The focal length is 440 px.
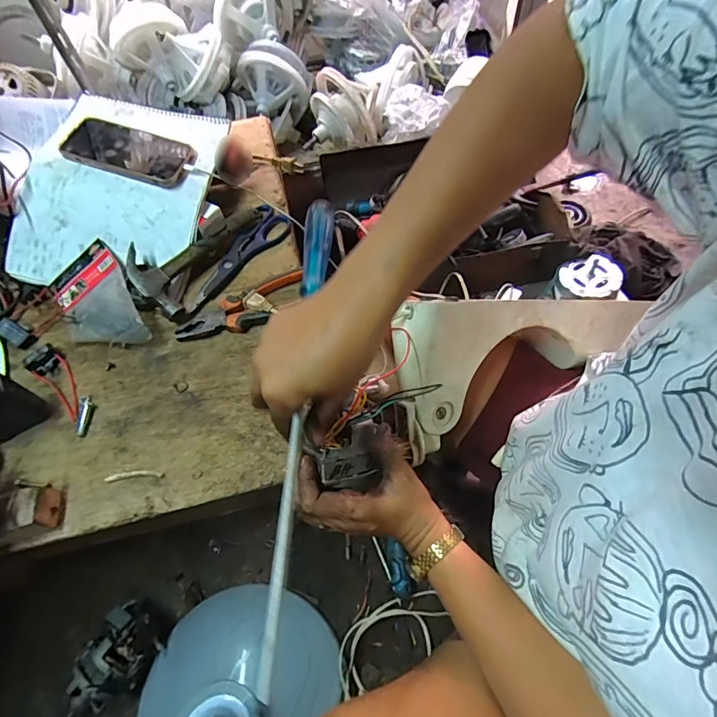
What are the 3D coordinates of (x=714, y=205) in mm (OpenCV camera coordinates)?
(196, -84, 242)

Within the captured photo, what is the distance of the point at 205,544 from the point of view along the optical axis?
76.1cm

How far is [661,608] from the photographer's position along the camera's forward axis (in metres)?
0.203

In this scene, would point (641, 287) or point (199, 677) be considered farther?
point (641, 287)

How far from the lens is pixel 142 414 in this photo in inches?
20.22

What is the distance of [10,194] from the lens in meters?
0.591

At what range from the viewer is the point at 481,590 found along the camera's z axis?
362 mm

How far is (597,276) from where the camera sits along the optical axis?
0.862 metres

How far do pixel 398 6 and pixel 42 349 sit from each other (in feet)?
3.193

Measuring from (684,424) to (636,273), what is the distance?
819mm

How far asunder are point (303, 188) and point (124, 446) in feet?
2.109

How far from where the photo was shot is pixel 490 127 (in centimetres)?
26.7

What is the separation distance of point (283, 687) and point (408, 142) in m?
0.945

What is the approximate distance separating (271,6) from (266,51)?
11.2cm

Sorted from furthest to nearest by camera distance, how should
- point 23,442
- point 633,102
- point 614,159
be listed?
point 23,442 > point 614,159 > point 633,102

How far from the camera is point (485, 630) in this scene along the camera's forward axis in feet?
1.130

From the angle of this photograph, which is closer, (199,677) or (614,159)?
(614,159)

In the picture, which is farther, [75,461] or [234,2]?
[234,2]

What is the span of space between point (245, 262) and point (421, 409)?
33.4 cm

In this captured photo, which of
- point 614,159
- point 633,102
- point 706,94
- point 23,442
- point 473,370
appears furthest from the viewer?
point 23,442

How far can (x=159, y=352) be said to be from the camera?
1.828ft

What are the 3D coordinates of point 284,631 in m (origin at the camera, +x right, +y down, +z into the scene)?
(-0.109, 0.401, 0.648)

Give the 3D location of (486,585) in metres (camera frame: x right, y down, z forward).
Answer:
(0.106, 0.189, 0.367)
